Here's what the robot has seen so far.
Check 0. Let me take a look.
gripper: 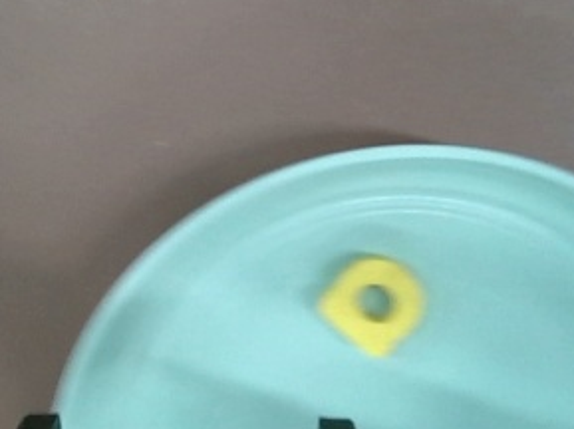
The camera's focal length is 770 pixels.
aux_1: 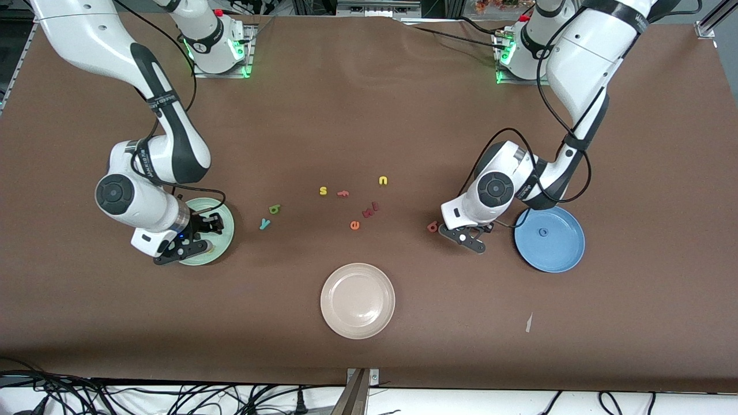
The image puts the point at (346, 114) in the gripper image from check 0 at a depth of 21.8 centimetres.
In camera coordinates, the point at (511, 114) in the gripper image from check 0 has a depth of 21.8 centimetres.
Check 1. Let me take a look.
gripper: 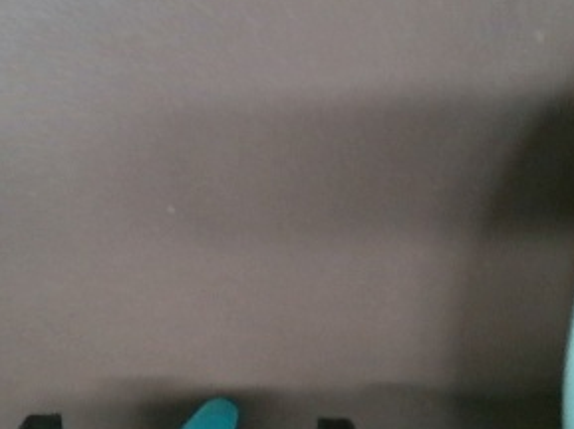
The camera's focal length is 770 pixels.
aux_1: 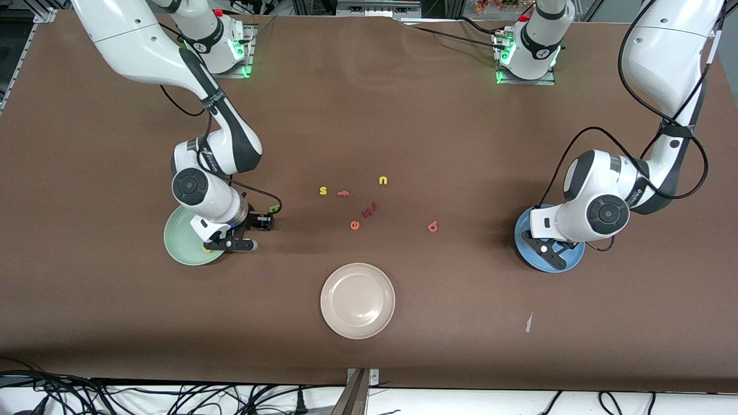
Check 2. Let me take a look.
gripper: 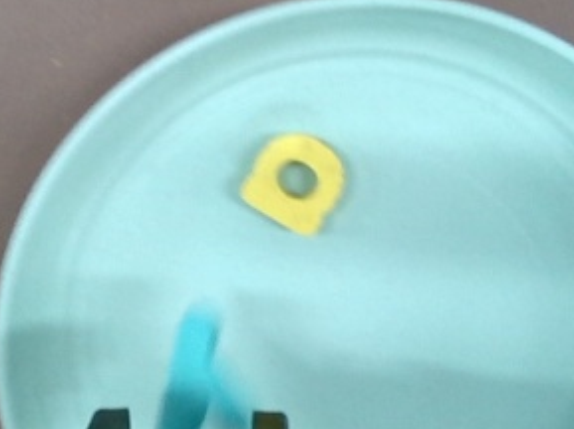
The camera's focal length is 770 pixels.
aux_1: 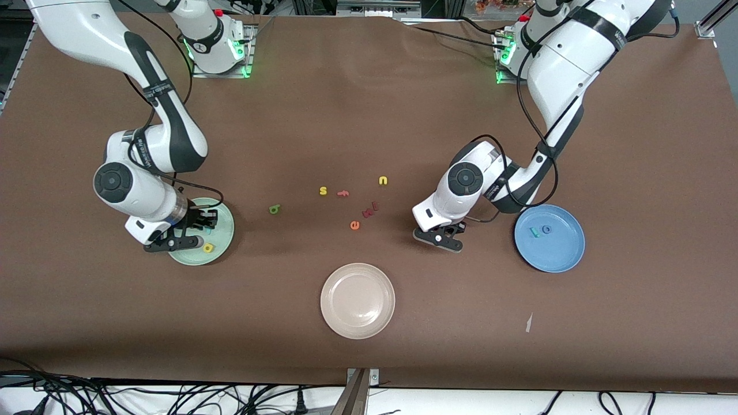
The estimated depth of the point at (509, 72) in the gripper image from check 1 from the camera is 16.5 centimetres.
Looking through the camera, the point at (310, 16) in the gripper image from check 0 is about 21.2 centimetres away.
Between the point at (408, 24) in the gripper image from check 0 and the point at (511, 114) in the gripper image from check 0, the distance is 3.8 centimetres.
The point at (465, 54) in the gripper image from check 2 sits 19.9 centimetres from the camera.
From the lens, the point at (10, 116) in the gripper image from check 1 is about 16.9 centimetres away.
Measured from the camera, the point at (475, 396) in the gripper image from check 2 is 23.1 centimetres away.
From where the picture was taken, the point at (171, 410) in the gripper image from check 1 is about 18.3 centimetres away.
